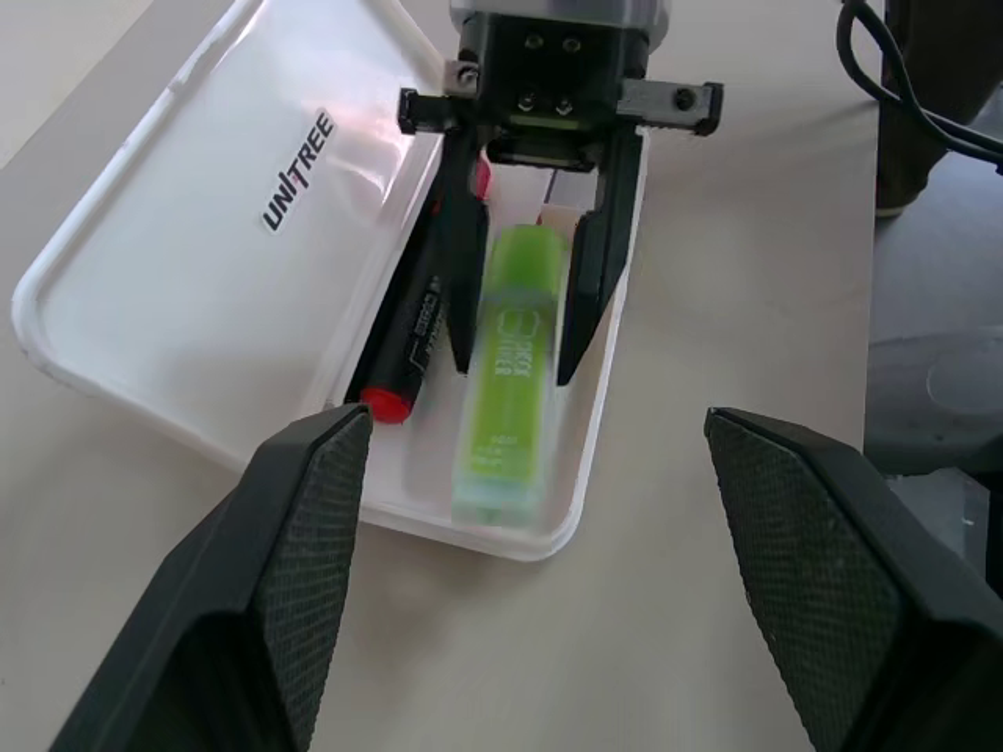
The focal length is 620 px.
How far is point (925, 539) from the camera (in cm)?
6.2
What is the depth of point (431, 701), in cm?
17.3
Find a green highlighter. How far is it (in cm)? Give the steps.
Position in the image: (506, 442)
Opposite edges: (471, 371), (553, 379)
Size in the image = √((553 - 471)² + (379 - 371)²) = 82 px
True size ≈ 2.5 cm
Distance = focal length × true size / size in the image = 620 × 2.5 / 82 = 18.9 cm
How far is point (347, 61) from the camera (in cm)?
23.1
